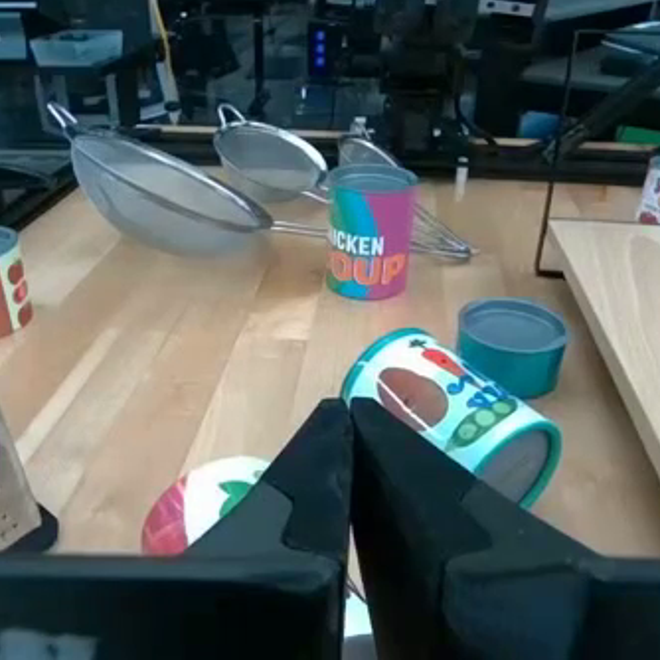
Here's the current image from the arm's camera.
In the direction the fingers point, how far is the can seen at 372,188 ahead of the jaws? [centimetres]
roughly 36.0 centimetres

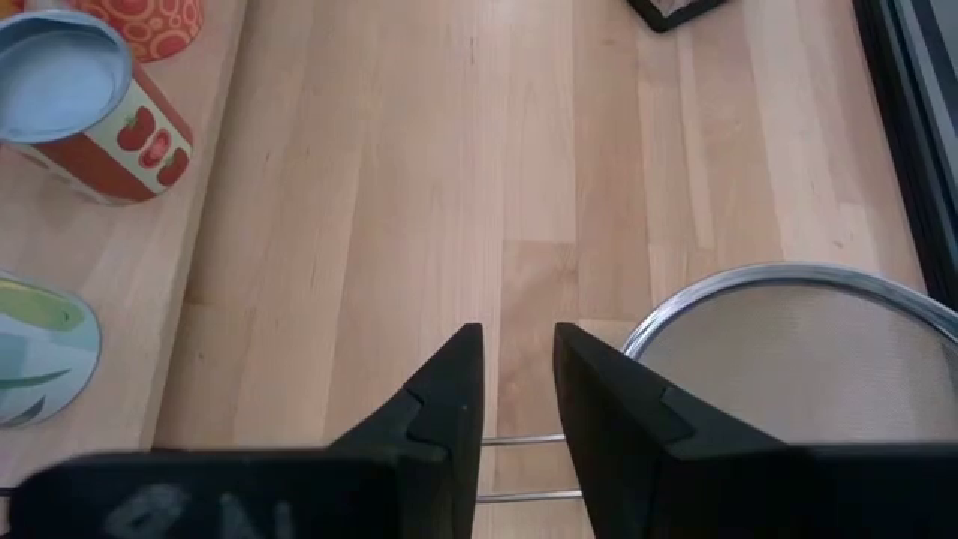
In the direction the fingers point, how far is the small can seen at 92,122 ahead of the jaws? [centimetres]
roughly 10.3 centimetres

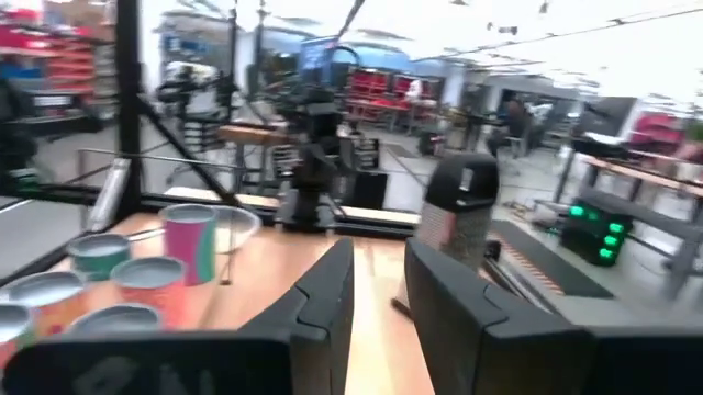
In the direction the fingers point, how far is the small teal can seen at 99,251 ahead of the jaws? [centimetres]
roughly 27.8 centimetres

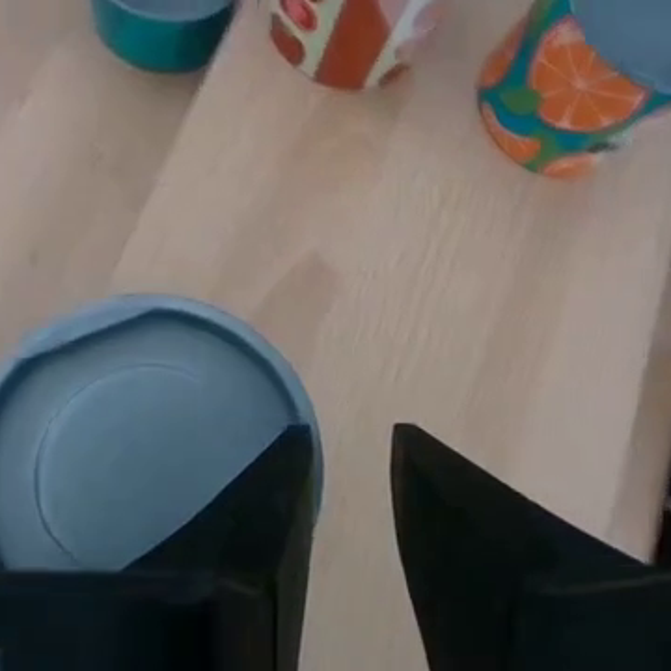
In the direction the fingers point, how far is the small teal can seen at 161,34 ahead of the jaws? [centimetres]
roughly 16.9 centimetres

